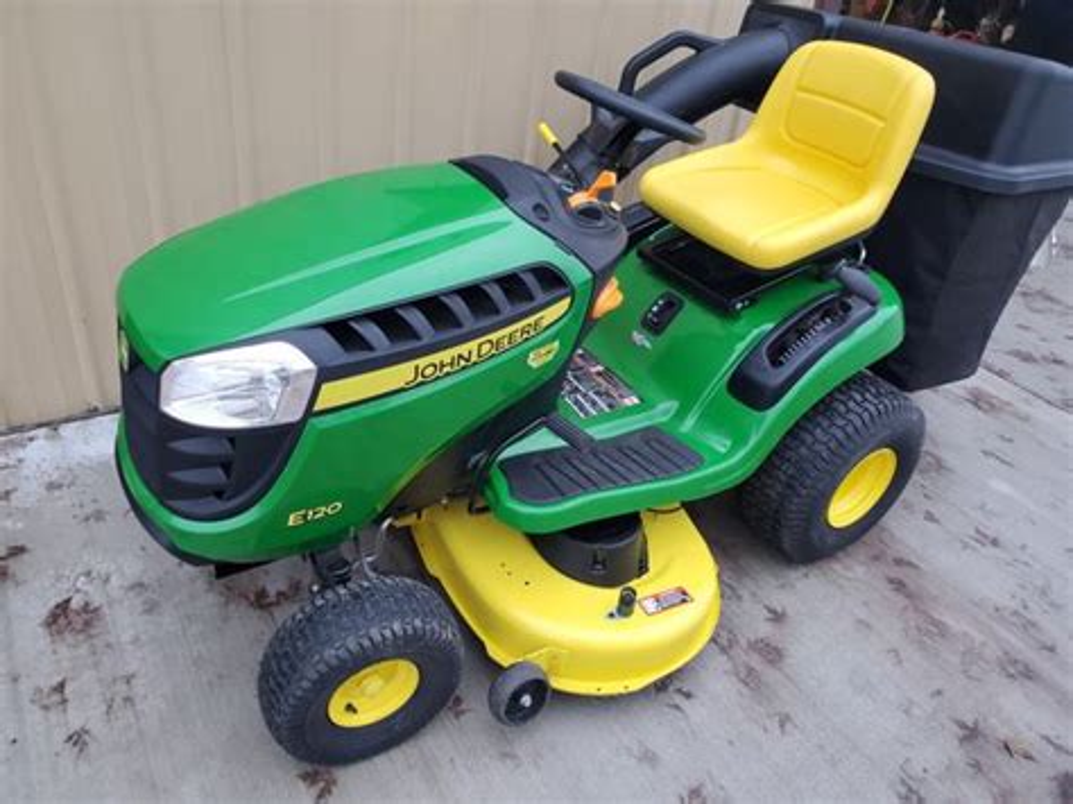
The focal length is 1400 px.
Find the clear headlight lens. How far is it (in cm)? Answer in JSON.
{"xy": [238, 386], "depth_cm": 187.7}
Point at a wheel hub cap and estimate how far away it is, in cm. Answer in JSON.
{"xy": [374, 694], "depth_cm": 217.9}
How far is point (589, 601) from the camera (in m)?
2.323
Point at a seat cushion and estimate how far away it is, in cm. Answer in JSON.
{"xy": [802, 159], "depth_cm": 267.7}
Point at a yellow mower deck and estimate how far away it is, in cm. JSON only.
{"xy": [571, 605], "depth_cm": 230.7}
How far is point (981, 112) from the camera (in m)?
2.483
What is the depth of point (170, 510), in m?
1.942
